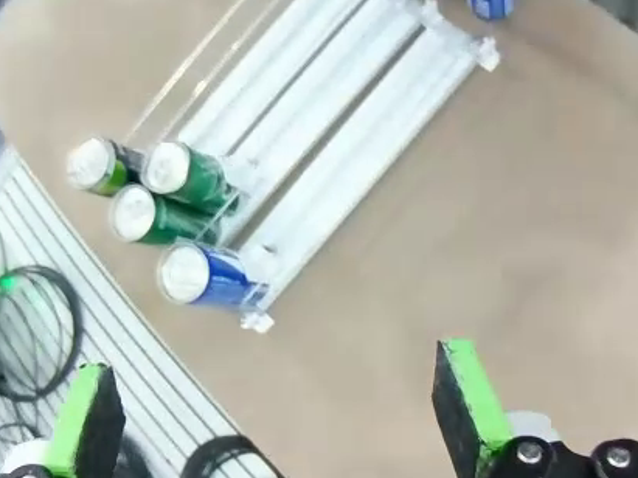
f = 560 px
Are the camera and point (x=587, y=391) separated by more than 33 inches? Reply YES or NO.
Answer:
NO
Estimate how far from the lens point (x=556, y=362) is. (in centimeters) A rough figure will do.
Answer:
49 centimeters
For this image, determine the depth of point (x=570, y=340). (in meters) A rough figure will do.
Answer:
0.49 meters
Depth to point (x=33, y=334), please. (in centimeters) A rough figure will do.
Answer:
86 centimeters
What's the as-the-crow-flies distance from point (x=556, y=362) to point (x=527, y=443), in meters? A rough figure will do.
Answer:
0.44 meters
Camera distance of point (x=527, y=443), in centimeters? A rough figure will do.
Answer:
10 centimeters
